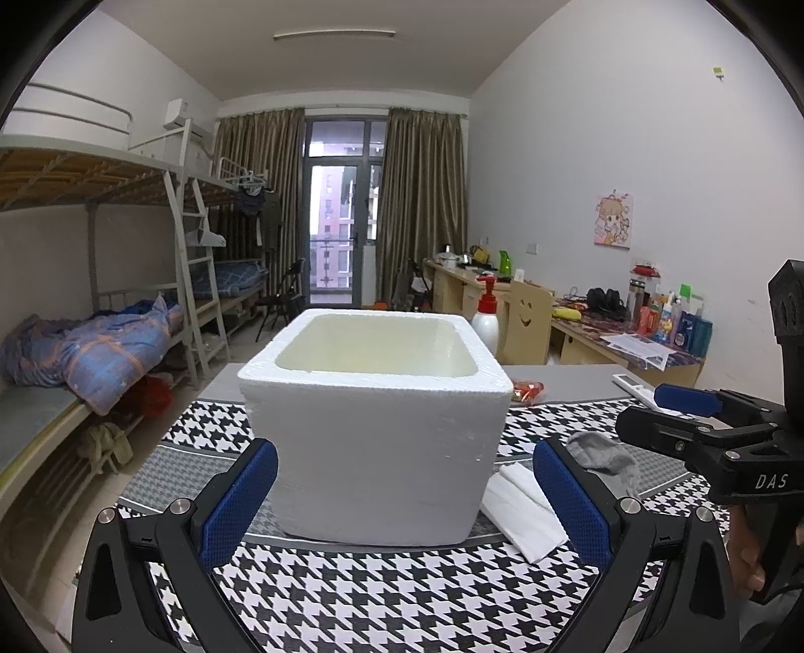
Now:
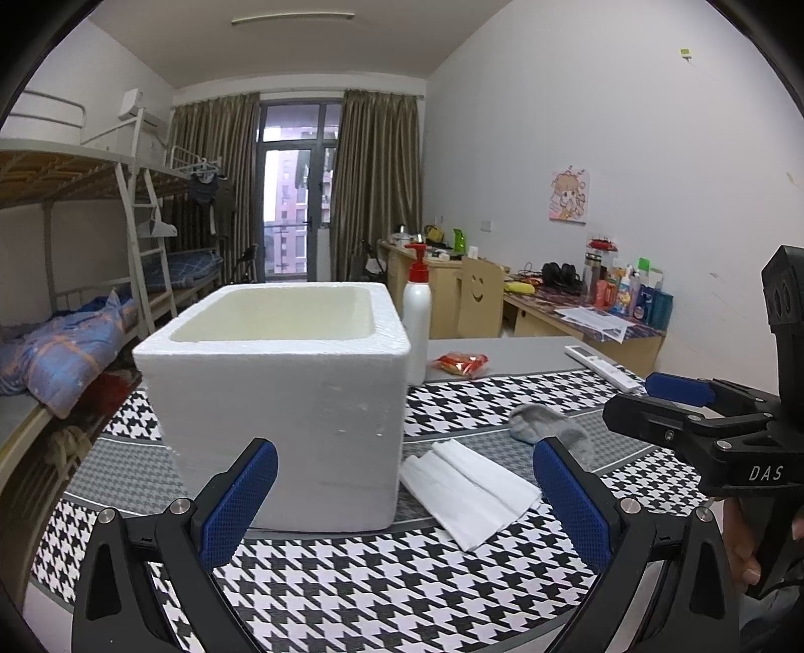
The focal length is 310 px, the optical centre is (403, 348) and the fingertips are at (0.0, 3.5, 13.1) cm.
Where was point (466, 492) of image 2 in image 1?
[530, 511]
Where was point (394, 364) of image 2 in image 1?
[501, 401]
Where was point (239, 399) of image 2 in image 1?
[355, 428]
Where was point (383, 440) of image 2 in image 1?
[479, 465]
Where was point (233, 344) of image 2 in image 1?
[349, 376]
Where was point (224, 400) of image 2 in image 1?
[338, 428]
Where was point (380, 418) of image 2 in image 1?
[481, 447]
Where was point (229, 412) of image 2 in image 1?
[341, 439]
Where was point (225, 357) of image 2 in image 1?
[347, 389]
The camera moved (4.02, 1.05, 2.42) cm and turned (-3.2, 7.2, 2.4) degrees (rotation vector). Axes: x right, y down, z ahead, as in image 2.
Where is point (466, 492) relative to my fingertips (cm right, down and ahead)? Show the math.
Match in image 1: (530, 511)
Lens distortion: too large to triangulate
Depth: about 25.0 cm
Right of the camera: about 5.6 cm
Down from the camera: about 12.7 cm
From the fingertips = (right, down, depth) - fingertips = (5.6, 12.7, 25.0) - (0.0, 3.5, 13.1) = (5.6, 9.2, 11.9) cm
Is that point where the fingertips would close? no
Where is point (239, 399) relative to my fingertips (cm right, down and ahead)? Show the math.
Match in image 1: (355, 428)
Lens distortion: too large to triangulate
Depth: about 15.0 cm
Right of the camera: about -8.9 cm
Down from the camera: about 2.7 cm
From the fingertips = (right, down, depth) - fingertips = (-8.9, 2.7, 15.0) - (0.0, 3.5, 13.1) = (-8.9, -0.8, 1.9) cm
Is that point where the fingertips would close? no
